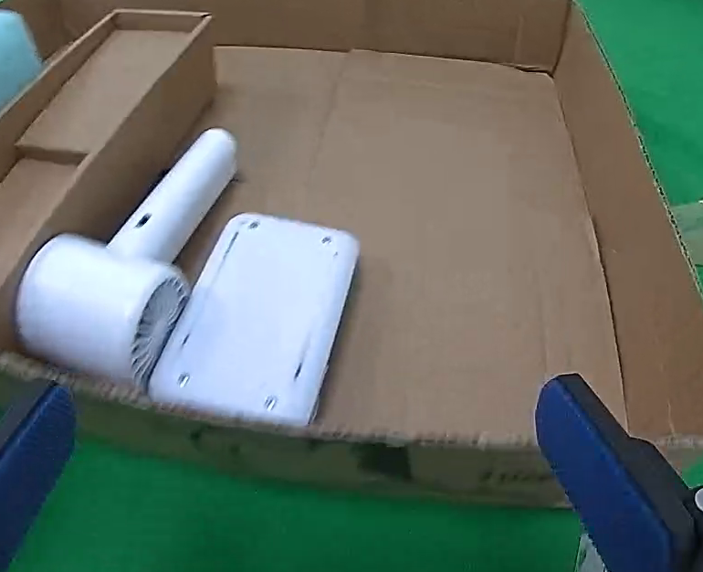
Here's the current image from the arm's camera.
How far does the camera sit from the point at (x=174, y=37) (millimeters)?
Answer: 326 millimeters
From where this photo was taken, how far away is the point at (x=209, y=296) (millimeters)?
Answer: 224 millimeters
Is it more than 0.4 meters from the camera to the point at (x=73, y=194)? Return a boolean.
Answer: False
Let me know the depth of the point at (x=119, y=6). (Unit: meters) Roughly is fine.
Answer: 0.40 meters
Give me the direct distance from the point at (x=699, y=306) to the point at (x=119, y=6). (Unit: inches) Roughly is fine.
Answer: 18 inches
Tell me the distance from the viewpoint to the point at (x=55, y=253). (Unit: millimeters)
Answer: 198 millimeters
